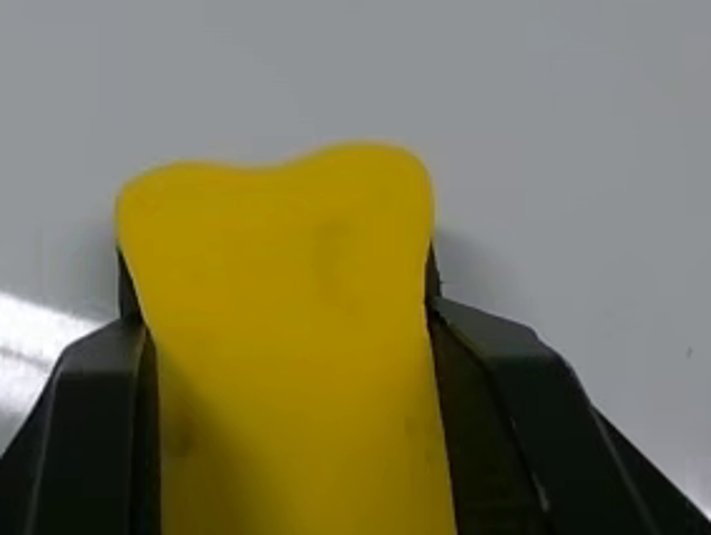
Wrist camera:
Find the distance between the eraser at (300, 480) and the point at (66, 375). Answer in inches. Roughly is fine. Number only.
1

depth of the eraser at (300, 480)
Answer in inches. Roughly is fine. Number only.
4

What's the depth of the point at (6, 403) in this frame in inches? Roughly is fine. Number only.
4

How much is the distance from the point at (79, 134) to the point at (352, 372) in inches? Roughly is fine. Number only.
2

Which has more distance from the camera: the point at (378, 383) or the point at (111, 151)?
point at (111, 151)

